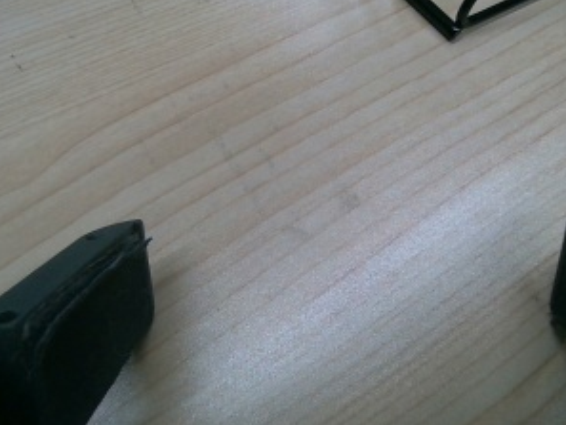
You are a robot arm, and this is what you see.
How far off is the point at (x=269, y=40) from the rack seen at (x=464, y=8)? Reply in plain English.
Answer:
Somewhere around 6.3 centimetres.
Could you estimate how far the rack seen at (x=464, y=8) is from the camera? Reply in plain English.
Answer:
It's roughly 12.8 centimetres from the lens.
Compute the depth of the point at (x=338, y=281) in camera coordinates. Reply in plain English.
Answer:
Around 10.1 centimetres.
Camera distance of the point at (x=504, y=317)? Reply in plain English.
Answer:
Somewhere near 9.4 centimetres.
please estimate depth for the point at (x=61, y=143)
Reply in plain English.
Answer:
The point at (x=61, y=143) sits about 12.6 centimetres away.
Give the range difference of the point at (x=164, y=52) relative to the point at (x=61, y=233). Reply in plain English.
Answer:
Roughly 2.6 centimetres farther from the camera.
